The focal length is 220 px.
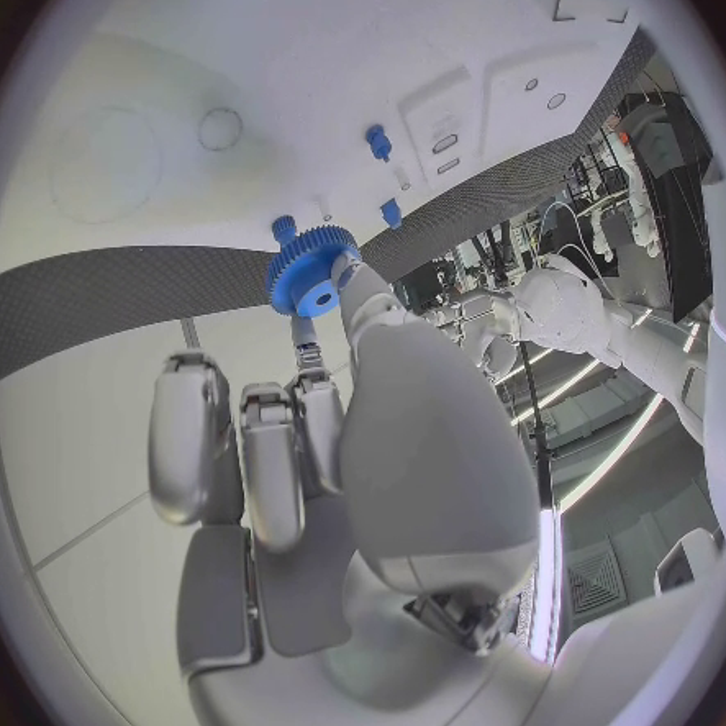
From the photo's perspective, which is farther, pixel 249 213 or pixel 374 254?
pixel 374 254

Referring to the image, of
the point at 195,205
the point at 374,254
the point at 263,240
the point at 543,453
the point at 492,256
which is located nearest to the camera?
the point at 195,205

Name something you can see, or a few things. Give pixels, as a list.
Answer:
- gear (312, 279)

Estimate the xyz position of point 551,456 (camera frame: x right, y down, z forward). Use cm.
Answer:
(60.6, 24.4, 53.5)

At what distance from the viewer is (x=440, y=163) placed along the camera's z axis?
17.7cm

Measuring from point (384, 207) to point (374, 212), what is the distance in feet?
0.056

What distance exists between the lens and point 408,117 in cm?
11.6

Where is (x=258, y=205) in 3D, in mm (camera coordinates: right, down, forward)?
(-84, -101, 149)

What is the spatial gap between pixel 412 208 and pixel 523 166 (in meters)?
0.199

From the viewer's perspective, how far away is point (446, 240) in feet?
1.656

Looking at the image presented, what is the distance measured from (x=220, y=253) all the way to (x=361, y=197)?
5.86 inches

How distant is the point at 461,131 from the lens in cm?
13.9

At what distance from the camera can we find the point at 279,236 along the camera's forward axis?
0.586ft

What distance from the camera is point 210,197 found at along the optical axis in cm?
11.3

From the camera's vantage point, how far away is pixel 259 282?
0.287 meters

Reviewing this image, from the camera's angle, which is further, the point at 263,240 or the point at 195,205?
the point at 263,240

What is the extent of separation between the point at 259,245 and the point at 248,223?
0.128 ft

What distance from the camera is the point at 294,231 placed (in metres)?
0.183
